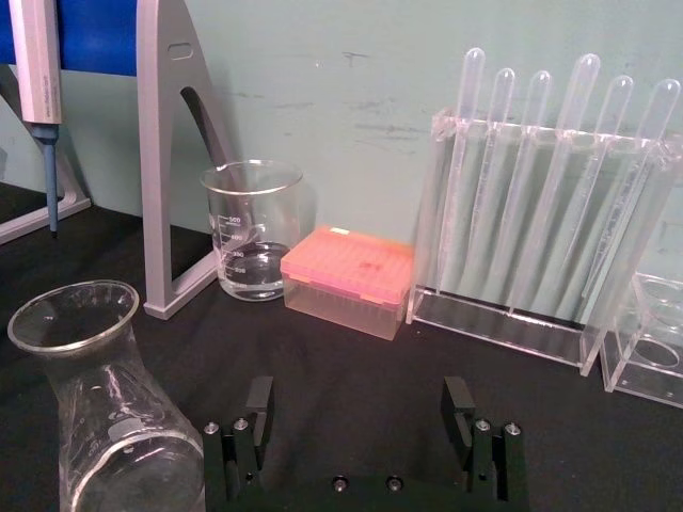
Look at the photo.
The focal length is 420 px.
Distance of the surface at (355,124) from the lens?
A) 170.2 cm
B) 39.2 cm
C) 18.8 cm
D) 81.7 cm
B
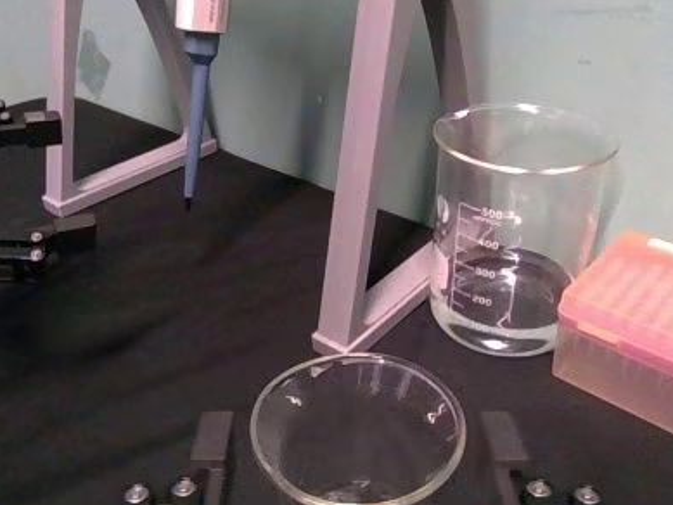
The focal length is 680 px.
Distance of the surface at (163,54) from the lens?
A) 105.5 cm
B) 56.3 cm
B
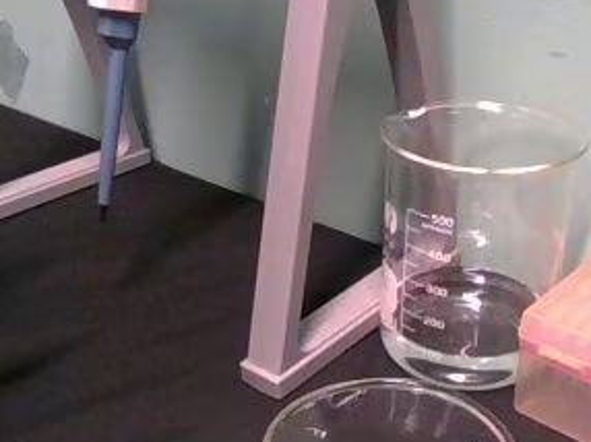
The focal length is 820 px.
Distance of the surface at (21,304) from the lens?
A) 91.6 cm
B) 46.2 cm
B
